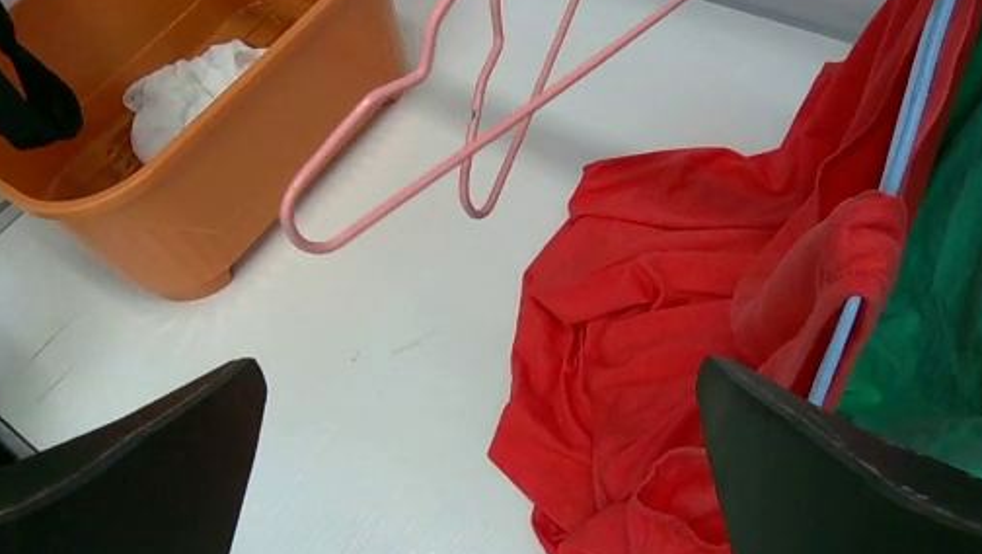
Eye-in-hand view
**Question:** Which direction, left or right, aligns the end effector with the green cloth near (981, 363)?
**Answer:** right

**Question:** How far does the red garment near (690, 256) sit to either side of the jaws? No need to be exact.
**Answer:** 6 in right

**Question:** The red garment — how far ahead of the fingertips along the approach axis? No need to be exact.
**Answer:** 11 in

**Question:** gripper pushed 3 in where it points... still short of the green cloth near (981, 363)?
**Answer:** yes

